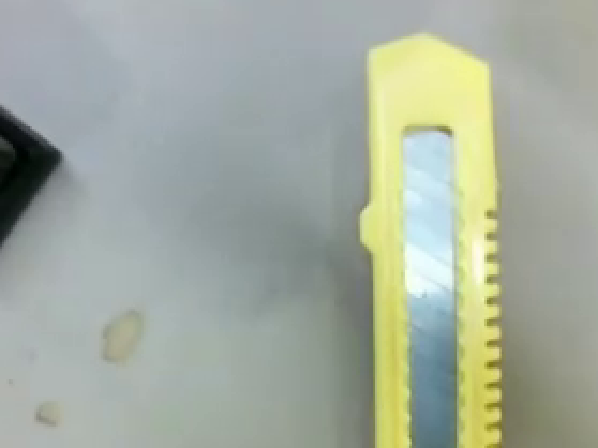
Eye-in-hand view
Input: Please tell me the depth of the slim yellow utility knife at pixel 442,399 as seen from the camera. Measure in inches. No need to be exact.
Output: 6 inches
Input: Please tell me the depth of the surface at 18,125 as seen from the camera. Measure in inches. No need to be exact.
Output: 6 inches
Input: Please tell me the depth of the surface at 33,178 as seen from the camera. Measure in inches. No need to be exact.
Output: 6 inches
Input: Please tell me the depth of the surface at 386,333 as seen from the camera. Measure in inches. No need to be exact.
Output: 6 inches
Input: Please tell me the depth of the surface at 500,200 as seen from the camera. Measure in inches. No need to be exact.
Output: 6 inches
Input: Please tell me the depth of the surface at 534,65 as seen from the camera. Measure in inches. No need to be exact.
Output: 6 inches
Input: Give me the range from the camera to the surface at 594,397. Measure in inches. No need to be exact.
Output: 6 inches
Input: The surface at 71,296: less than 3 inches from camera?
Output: no
